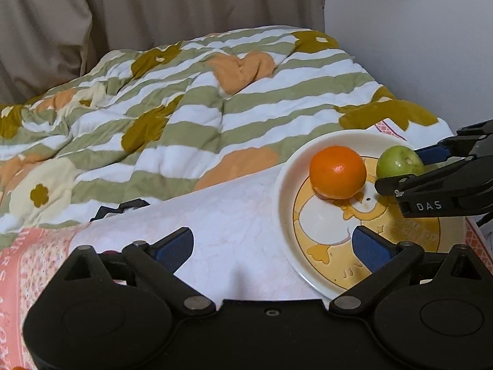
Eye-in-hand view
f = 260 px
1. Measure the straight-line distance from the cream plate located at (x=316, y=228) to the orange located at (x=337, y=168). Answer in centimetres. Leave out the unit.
6.1
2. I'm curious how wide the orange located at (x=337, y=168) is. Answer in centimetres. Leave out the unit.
5.8
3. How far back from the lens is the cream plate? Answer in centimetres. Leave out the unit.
24.1
